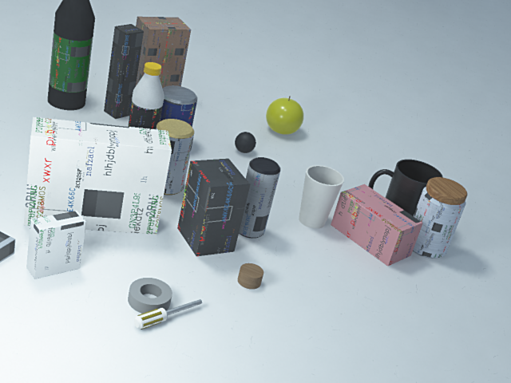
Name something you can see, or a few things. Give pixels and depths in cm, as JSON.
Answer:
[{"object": "cup", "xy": [318, 195], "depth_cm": 145.1}]

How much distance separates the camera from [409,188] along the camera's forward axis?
149.8 centimetres

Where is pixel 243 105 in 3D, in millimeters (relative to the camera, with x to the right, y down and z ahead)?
(-26, -192, 1873)

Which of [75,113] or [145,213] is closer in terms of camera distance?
[145,213]

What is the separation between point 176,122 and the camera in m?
1.47

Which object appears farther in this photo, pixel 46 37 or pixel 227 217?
pixel 46 37

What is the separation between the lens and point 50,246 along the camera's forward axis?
3.942ft

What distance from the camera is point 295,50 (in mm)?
2235

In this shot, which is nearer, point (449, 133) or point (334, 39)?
point (449, 133)

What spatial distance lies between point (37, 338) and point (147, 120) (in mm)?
535

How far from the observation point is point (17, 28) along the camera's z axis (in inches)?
77.88

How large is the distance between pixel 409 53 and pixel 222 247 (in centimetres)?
125.0

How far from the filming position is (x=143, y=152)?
129.0 centimetres

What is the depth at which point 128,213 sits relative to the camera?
1.34m

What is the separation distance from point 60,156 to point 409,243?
1.992ft

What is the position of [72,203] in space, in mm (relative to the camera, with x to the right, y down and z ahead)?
(-287, 18, 1317)

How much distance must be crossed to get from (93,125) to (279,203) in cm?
39.9

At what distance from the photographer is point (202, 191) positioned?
51.52 inches
